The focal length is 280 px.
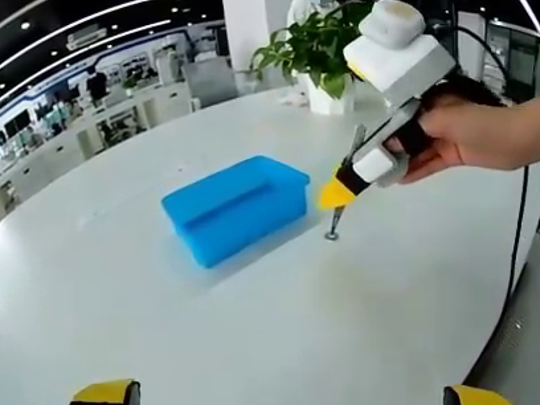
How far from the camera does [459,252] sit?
0.885 feet

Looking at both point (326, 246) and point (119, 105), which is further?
point (119, 105)

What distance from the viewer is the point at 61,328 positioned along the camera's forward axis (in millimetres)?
261

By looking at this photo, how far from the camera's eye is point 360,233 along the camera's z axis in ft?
1.062

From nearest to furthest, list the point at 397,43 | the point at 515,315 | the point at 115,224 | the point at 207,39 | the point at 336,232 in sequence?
1. the point at 397,43
2. the point at 515,315
3. the point at 336,232
4. the point at 115,224
5. the point at 207,39

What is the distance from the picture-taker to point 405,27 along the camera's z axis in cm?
15.2

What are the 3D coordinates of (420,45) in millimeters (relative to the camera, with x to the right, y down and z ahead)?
(102, -120, 158)

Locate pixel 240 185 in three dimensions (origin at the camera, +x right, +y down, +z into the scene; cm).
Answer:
(-4.5, -2.6, 42.7)

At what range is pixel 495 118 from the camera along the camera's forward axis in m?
0.150

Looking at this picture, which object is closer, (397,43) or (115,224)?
(397,43)

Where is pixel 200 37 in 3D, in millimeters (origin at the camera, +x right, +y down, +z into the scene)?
(-1400, -3282, 4700)

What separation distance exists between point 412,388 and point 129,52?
5803 mm

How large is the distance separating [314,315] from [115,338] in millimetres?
216

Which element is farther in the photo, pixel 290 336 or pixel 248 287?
pixel 248 287

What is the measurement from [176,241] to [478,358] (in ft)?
1.246

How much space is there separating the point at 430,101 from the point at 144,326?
13.46 inches

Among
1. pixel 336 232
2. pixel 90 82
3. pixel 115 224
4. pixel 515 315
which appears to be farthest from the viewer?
pixel 90 82

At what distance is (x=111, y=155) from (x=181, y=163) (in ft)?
1.364

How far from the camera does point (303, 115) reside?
0.784 meters

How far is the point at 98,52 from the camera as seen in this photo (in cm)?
392.0

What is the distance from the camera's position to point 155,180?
563 mm

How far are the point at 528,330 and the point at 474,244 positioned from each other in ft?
0.436

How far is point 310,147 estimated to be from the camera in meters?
0.571
